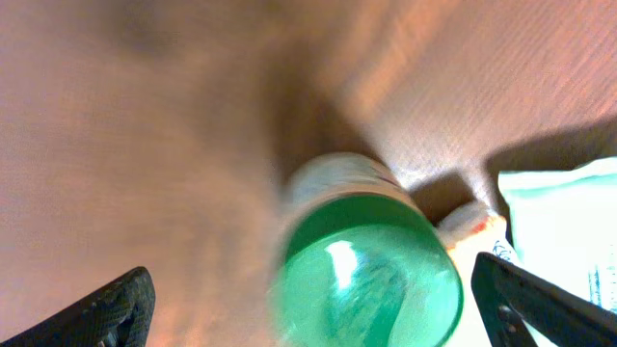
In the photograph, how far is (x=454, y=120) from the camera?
0.16m

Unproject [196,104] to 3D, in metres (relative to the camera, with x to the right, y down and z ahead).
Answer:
(-0.057, -0.035, 0.163)

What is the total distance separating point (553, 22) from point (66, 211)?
28.0 cm

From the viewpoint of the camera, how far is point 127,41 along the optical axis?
15.3 cm

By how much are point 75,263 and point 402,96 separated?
222 mm

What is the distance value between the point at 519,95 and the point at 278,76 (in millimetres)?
123

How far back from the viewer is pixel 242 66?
0.16 metres

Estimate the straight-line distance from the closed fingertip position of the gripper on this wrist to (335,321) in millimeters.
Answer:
18

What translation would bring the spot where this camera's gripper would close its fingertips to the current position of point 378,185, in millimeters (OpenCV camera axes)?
(30, -29, 32)

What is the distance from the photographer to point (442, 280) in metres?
0.10

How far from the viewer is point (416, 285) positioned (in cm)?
9.7

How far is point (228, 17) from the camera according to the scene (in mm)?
149

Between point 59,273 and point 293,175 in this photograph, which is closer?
point 293,175

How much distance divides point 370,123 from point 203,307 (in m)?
0.16

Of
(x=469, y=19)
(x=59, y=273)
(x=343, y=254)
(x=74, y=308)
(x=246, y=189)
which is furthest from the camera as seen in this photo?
(x=59, y=273)

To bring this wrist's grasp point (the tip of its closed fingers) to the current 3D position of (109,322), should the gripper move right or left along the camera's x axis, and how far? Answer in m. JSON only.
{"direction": "left", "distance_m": 0.045}

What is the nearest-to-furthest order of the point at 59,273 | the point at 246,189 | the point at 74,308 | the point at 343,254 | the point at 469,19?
the point at 74,308 < the point at 343,254 < the point at 469,19 < the point at 246,189 < the point at 59,273

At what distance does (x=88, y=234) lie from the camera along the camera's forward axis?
0.625ft

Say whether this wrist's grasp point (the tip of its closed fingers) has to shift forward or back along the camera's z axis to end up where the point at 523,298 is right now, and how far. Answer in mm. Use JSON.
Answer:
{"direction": "back", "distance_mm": 26}

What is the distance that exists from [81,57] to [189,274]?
5.35 inches

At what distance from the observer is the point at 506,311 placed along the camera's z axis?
7.6cm

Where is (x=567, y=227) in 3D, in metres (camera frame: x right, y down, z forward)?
(0.138, 0.030, 0.163)

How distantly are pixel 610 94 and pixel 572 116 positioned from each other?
0.062 ft

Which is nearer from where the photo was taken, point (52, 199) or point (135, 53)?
point (135, 53)

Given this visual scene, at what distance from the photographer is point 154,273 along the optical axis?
0.655ft

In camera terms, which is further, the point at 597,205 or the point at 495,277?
the point at 597,205

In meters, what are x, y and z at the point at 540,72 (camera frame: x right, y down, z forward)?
(0.116, -0.049, 0.154)
